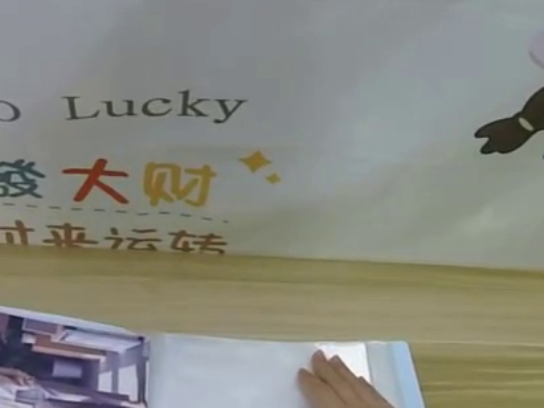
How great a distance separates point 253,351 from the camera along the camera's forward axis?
0.588m

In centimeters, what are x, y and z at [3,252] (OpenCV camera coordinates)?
(-26.2, 5.3, 66.7)

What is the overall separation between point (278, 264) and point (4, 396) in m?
0.298

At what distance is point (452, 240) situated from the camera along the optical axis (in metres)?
0.677

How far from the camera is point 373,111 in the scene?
523 mm

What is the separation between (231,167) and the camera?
58.0cm

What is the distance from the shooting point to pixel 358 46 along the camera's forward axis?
471 mm

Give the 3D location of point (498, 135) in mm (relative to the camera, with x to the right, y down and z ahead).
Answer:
(178, -60, 539)

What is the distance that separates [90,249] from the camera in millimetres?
679

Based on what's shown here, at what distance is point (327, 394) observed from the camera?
544 millimetres

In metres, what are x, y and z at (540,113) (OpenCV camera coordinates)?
(0.203, -0.076, 0.519)

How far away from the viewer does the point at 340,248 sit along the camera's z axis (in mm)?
684

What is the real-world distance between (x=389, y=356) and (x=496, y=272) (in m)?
0.182

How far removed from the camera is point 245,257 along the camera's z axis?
0.694m
